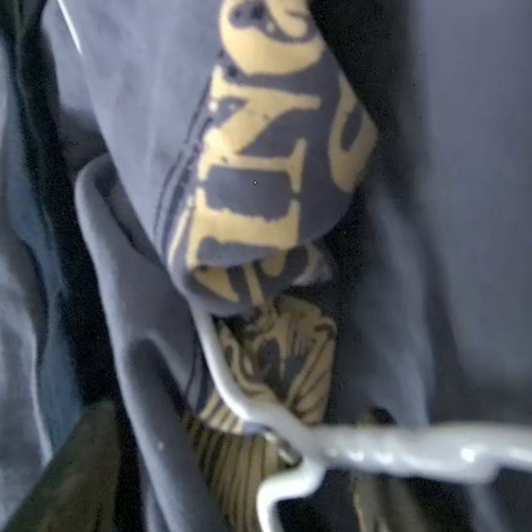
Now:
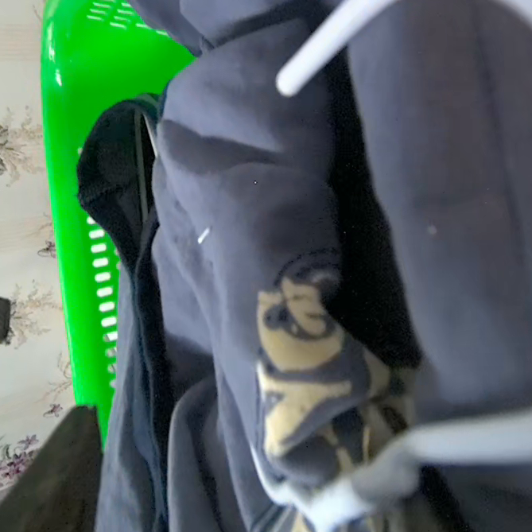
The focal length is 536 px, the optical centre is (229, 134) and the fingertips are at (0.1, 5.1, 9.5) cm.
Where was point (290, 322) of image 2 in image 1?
[266, 20]
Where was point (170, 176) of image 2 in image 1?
out of view
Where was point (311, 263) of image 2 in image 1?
out of view
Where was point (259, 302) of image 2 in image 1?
out of view
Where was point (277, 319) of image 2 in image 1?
[248, 16]
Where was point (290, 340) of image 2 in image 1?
[263, 41]
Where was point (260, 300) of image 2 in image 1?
out of view
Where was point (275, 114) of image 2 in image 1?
out of view
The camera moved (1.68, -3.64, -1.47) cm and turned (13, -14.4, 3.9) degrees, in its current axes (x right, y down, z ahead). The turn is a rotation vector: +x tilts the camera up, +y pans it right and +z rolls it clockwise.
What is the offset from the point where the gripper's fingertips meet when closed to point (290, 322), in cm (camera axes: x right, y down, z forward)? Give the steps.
Match in image 1: (266, 20)
Lens distortion: small, but non-square pixels can throw off triangulation
Estimated depth ≈ 10.0 cm
Right of the camera ≈ 1.1 cm
Down from the camera ≈ 3.3 cm
From the fingertips = (right, down, depth) - fingertips = (1.1, 3.3, 10.0) - (0.1, 5.1, 9.5) = (1.0, -1.8, 0.5) cm
Between the fingers? maybe
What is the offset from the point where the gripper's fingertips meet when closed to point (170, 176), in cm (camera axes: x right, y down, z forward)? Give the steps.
Match in image 1: out of view, so can't triangulate
Estimated depth ≈ 13.8 cm
Right of the camera = (x - centre x) * depth / focal length = (170 - 229) * 13.8 / 536 = -1.5 cm
Down from the camera = (y - centre y) * depth / focal length = (176 - 134) * 13.8 / 536 = 1.1 cm
From the fingertips = (right, down, depth) - fingertips = (-1.5, 1.1, 13.8) - (0.1, 5.1, 9.5) = (-1.6, -4.0, 4.3) cm
Between the fingers? no
